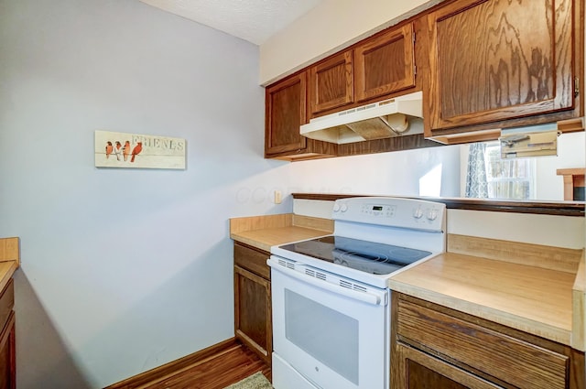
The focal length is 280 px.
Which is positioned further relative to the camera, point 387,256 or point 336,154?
point 336,154

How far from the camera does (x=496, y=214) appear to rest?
1.31 meters

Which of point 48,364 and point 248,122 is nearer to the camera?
point 48,364

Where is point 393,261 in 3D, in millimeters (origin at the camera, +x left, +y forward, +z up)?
(-481, 1319, -320)

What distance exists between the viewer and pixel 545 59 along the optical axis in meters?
0.99

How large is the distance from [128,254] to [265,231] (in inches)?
36.6

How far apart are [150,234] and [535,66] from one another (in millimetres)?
2048

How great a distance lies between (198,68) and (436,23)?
4.75 feet

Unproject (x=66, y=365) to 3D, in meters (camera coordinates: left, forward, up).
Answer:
(1.22, 1.48, -0.92)

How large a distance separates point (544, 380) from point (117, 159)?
2.02 metres

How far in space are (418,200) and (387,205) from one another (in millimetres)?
172

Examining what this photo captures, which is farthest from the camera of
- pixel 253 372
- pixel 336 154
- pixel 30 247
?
pixel 336 154

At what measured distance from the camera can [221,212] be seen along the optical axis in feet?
6.61

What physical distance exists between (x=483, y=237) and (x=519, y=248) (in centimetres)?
14

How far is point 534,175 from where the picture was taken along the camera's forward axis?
2146 millimetres

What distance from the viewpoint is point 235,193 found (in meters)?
2.08

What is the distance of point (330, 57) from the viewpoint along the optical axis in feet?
5.60

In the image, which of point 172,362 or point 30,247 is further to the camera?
point 172,362

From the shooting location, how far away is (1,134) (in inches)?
51.5

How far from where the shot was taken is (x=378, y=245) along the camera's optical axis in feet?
5.34

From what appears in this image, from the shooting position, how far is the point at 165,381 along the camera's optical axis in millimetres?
1707

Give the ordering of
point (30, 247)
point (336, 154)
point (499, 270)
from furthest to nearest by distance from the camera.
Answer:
point (336, 154)
point (30, 247)
point (499, 270)

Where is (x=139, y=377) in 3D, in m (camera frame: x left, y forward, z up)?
(0.94, 1.68, -1.12)
